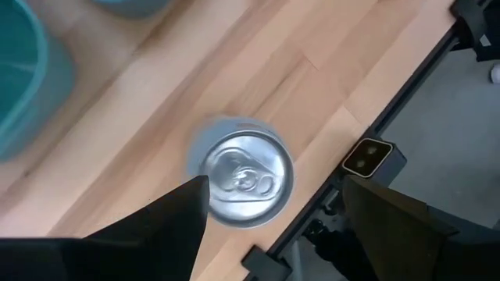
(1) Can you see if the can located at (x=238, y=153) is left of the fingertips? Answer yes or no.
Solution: Yes.
